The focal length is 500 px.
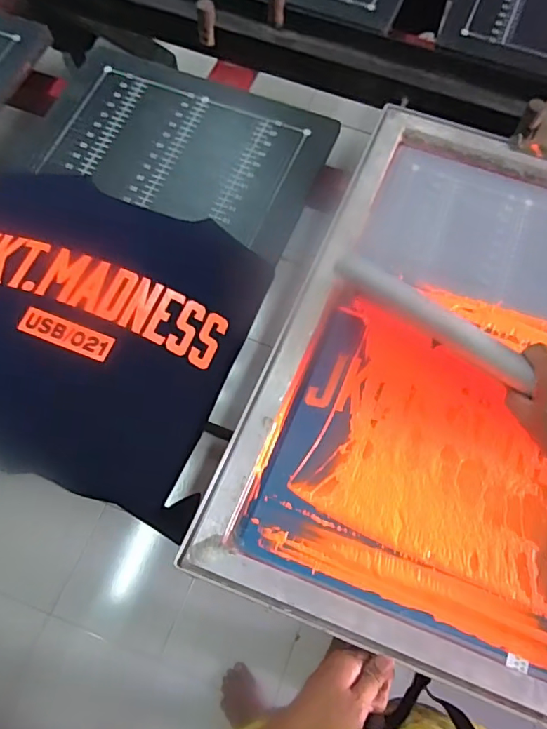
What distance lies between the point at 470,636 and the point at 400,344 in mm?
313

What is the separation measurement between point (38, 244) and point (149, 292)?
16.6 cm

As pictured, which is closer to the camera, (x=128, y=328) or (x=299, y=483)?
(x=299, y=483)

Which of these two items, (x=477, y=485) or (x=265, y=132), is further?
(x=265, y=132)

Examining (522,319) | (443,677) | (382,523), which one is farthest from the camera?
(522,319)

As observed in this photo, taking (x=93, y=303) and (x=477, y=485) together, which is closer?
(x=477, y=485)

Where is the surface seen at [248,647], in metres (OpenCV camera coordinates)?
(-0.058, 0.692, 1.160)

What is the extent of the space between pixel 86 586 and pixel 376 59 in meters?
1.297

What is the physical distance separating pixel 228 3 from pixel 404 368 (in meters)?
0.651

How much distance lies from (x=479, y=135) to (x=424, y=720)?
2.287 ft

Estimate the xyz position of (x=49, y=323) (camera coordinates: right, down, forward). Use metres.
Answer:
(-0.274, -0.047, 0.627)

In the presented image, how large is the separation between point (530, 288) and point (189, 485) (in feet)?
1.587

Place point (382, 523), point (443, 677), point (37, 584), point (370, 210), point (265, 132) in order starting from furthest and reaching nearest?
point (37, 584) > point (265, 132) > point (370, 210) > point (382, 523) > point (443, 677)

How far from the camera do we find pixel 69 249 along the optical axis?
2.197ft

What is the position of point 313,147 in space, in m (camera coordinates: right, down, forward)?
(0.058, -0.298, 0.722)

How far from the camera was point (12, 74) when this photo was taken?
0.782m

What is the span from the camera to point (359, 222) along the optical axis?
64.7 cm

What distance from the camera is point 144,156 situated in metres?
0.721

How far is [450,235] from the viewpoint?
65.9cm

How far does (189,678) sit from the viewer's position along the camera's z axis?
114.2 centimetres

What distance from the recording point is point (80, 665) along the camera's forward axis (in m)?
1.171

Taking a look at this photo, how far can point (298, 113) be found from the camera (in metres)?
0.744

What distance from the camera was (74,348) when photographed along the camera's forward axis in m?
0.612
